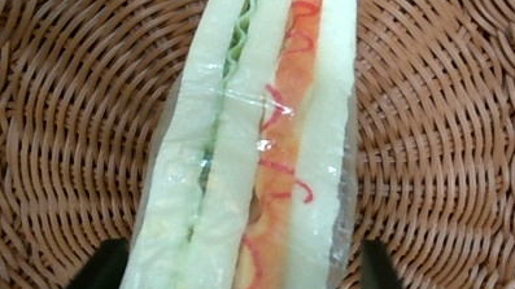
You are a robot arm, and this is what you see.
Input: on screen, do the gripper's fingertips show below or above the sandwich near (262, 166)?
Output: below
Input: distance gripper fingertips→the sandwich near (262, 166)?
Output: ~4.6cm
